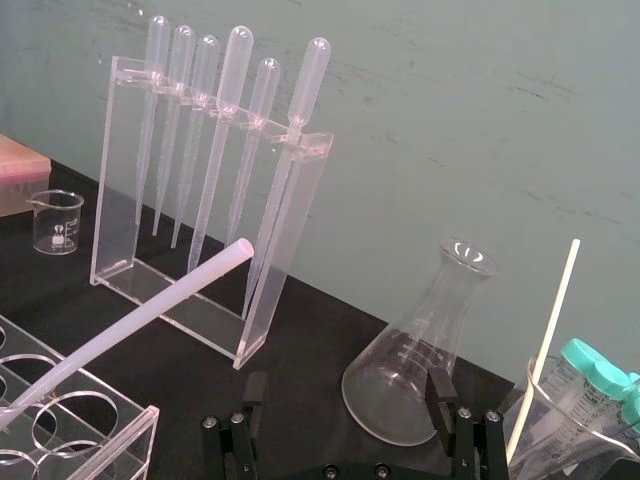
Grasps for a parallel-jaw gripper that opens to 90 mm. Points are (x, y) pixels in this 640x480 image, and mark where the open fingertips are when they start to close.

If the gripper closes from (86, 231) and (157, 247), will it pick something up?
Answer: No

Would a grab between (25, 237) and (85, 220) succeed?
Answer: Yes

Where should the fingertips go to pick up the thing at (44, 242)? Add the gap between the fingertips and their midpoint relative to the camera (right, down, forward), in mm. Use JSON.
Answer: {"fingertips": [[12, 225], [93, 229]], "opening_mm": 62, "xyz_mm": [-248, -17, 361]}

